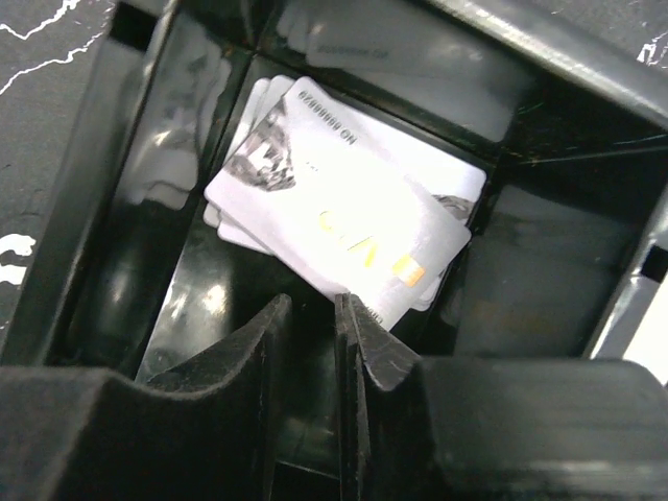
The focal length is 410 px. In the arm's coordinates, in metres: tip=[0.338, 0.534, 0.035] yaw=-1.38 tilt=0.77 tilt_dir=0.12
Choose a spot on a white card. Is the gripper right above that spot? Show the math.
White card: at (309, 167)
Going straight down, the gripper lands at: (311, 296)
Gap right in the picture: about -0.001 m
Gap up in the picture: about 0.047 m
Picture right, in the arm's axes = (cos(yaw), sin(yaw)) = (cos(-1.38), sin(-1.38)) = (0.190, -0.982)
Picture up, in the arm's axes = (-sin(yaw), cos(yaw)) = (0.982, 0.190)
Move = gap right * picture right + gap up * picture up = -0.001 * (0.190, -0.982) + 0.047 * (0.982, 0.190) = (0.046, 0.010) m
Goal = tip + move = (0.338, 0.534) + (0.046, 0.010) = (0.384, 0.544) m
Length of the move = sqrt(0.046^2 + 0.010^2) = 0.047 m
Lined up (within 0.02 m)? 0.047 >= 0.02, so no
